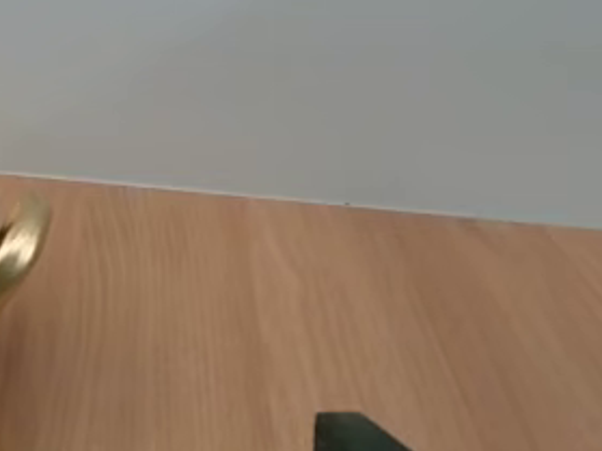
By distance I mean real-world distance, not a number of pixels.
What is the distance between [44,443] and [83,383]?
0.120ft

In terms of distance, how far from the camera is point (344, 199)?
1.682ft

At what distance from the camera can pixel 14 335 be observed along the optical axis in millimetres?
350

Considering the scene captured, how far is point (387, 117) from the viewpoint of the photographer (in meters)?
0.490

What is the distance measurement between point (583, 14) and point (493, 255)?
0.138 m

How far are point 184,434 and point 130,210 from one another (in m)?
0.176

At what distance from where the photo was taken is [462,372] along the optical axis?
38.7 cm

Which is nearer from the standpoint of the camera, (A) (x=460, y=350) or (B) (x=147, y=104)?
(A) (x=460, y=350)

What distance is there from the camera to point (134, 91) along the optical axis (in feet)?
1.510

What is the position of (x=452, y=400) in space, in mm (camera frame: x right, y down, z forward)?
(63, 74, 369)

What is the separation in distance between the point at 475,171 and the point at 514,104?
0.145ft

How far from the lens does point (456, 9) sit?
465 mm

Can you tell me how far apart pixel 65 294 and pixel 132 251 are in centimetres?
5.3

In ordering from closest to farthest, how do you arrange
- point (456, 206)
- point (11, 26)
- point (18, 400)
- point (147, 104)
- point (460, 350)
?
point (18, 400) → point (460, 350) → point (11, 26) → point (147, 104) → point (456, 206)

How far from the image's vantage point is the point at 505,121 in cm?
50.2

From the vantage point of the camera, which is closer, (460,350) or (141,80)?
(460,350)

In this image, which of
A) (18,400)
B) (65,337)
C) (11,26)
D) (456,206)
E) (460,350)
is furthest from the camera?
(456,206)

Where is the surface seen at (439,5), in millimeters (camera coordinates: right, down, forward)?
(71, -117, 463)

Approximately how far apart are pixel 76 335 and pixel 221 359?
0.210ft

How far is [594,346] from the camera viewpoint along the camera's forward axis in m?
0.427

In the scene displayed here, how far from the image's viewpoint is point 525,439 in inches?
14.03

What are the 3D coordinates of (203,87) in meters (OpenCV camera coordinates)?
(-0.055, -0.077, 0.466)
